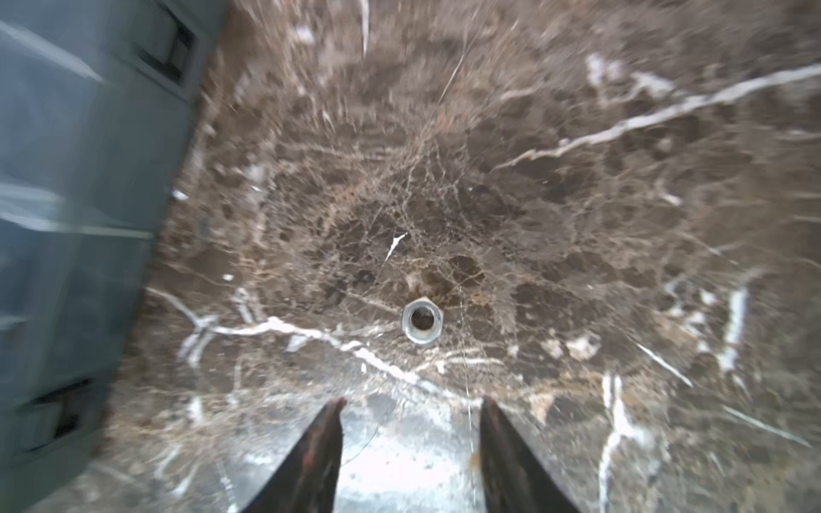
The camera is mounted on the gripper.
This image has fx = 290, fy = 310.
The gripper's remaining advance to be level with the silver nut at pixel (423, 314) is 0.065 metres.
